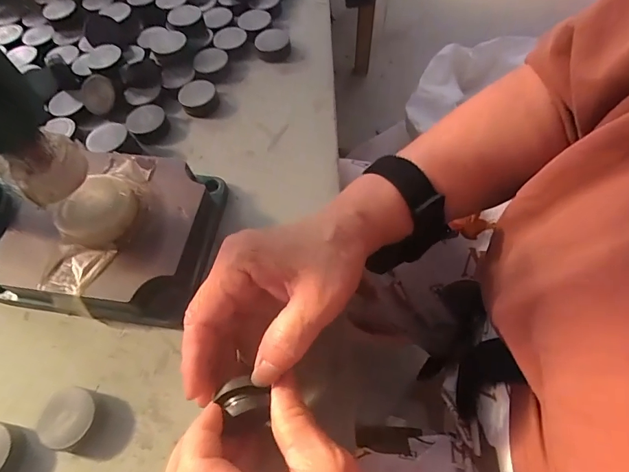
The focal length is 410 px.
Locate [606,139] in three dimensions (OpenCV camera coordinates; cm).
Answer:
(13.5, -4.4, 18.8)

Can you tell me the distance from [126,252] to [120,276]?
0.054 feet

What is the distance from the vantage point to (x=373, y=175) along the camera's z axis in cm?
25.5

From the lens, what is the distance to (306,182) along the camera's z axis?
32.4 cm

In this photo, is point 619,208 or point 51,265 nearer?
point 619,208

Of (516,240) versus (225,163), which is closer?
(516,240)

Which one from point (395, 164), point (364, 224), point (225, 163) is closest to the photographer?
point (364, 224)

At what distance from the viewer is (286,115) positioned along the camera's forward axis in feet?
1.174

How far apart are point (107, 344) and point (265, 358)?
127 millimetres

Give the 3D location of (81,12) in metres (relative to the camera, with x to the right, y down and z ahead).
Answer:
(-0.242, -0.232, 0.423)

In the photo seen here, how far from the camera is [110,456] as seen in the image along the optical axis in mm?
232

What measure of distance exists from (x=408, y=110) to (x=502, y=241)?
51.0cm

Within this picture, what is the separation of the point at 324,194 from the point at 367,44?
1259mm

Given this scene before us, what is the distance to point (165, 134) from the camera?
0.353 m

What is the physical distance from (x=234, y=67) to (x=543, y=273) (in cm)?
31.8

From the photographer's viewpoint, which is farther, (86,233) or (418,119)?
(418,119)

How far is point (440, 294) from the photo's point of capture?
0.366 meters

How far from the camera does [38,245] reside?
267mm

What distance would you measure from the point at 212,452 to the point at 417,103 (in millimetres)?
660

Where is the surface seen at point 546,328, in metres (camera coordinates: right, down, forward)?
(0.111, 0.044, 0.194)

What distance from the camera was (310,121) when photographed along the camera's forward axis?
13.81 inches

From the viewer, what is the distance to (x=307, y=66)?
386mm

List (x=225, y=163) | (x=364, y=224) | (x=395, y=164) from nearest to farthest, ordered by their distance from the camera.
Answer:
(x=364, y=224), (x=395, y=164), (x=225, y=163)
